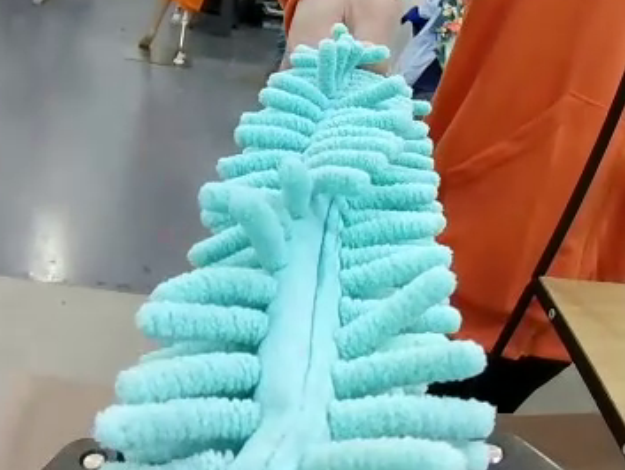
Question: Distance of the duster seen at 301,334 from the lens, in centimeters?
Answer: 10.7 cm.

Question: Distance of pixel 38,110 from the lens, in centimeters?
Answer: 270.1 cm.

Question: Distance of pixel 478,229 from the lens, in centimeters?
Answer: 66.3 cm.

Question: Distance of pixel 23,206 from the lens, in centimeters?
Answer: 209.9 cm.

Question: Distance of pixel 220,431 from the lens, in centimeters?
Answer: 8.9 cm.

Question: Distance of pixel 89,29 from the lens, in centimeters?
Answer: 370.1 cm.

